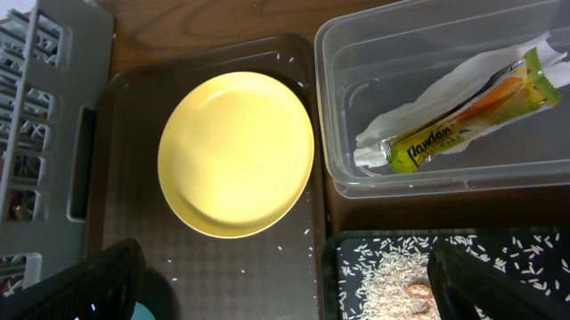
If the robot's leftward approach in the camera view was meant to end in line with the green-and-yellow wrapper, which error did it make, overshot or stopped short? Answer: Overshot.
When listing objects in order starting from the image's left edge, does the green-and-yellow wrapper come before or after the gripper? Answer: After.
